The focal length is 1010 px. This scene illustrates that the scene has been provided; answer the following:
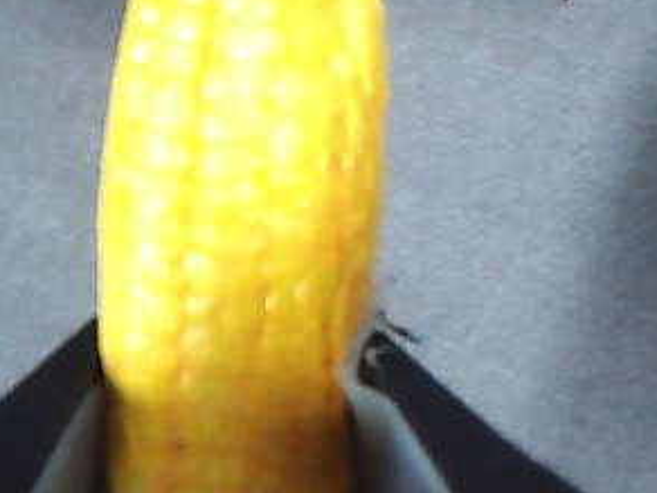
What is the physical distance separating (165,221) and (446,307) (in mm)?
228

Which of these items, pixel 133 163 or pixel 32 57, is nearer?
pixel 133 163

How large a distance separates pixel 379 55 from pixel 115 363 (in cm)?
4.5

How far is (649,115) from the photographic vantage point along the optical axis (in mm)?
328

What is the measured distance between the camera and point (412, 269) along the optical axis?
0.330 metres

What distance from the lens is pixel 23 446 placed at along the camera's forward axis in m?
0.094

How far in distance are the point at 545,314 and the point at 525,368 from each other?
0.018 meters

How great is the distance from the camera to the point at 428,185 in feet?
1.096

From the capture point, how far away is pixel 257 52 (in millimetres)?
104

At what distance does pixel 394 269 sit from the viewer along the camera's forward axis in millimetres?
331

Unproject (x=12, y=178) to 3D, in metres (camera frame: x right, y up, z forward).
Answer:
(-0.114, 0.024, 0.357)

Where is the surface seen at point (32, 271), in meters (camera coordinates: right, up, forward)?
(-0.103, -0.009, 0.349)

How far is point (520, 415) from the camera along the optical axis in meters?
0.317

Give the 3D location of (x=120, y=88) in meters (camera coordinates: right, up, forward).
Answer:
(-0.023, 0.017, 0.109)

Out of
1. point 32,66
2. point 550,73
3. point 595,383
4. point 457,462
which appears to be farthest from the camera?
point 32,66

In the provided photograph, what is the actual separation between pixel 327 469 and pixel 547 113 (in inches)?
9.41

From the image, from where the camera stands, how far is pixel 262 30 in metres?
0.104

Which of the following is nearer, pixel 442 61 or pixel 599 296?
pixel 599 296

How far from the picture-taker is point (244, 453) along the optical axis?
0.109 m

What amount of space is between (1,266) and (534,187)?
183mm

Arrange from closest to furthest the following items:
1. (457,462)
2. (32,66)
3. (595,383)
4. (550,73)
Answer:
(457,462)
(595,383)
(550,73)
(32,66)

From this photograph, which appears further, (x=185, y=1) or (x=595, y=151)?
(x=595, y=151)

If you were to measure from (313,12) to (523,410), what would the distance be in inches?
9.09
